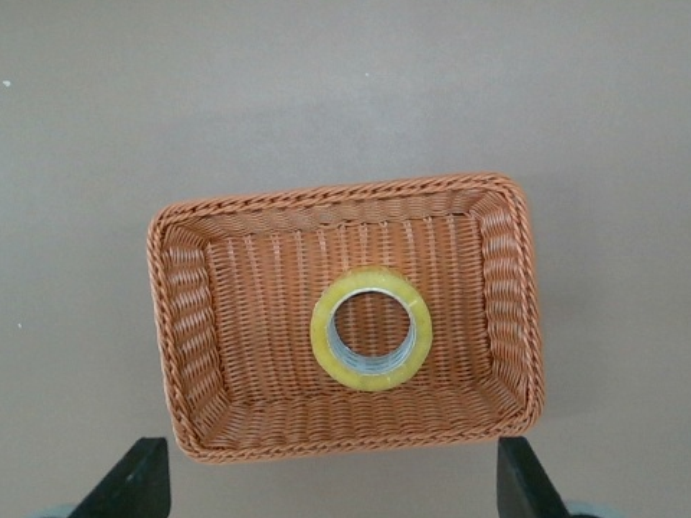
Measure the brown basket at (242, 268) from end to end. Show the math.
Real size: about 34.3 cm
Endpoints: (158, 336), (535, 301)
Apparent size = sqrt((535 - 158)^2 + (336 - 301)^2) = 379 px
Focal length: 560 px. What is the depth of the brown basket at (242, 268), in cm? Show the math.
Depth = focal length * real size / apparent size = 560 * 34.3 / 379 = 50.7 cm
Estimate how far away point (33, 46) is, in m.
0.552
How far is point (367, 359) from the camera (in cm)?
55.6
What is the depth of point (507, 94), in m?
0.553
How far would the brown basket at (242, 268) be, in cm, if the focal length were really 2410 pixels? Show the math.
Depth = focal length * real size / apparent size = 2410 * 34.3 / 379 = 218.1 cm
